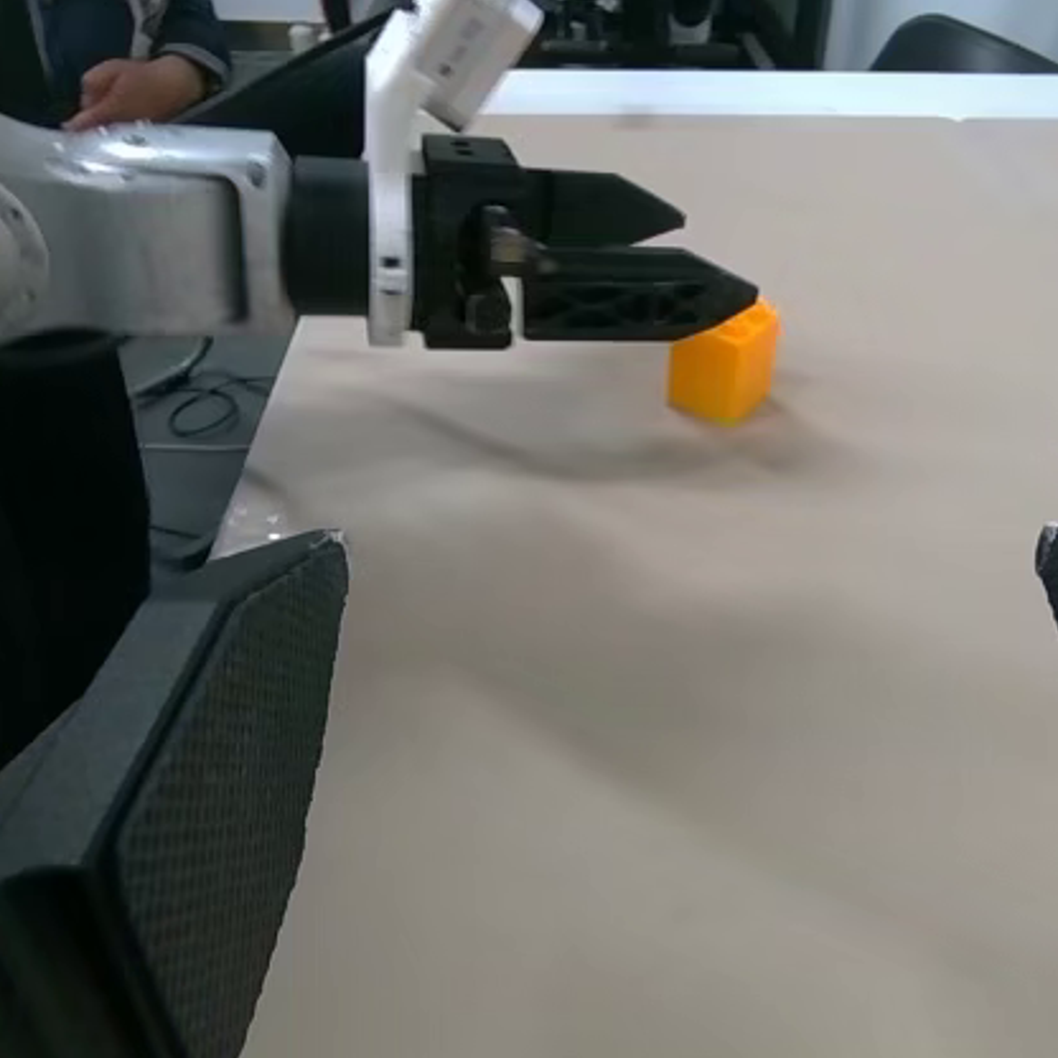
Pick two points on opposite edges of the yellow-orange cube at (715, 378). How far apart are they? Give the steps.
Physical size: about 4.5 cm
Edges: (669, 403), (776, 346)
Size in the image = sqrt((776 - 669)^2 + (403 - 346)^2) = 121 px
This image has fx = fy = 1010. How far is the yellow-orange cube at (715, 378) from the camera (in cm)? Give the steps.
Distance from the camera = focal length * physical size / size in the image = 1010 * 4.5 / 121 = 37.6 cm
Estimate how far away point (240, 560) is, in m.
0.084
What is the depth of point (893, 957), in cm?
21.2
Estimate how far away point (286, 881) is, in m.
0.080
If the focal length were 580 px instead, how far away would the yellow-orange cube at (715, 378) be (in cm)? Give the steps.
Distance from the camera = focal length * physical size / size in the image = 580 * 4.5 / 121 = 21.6 cm
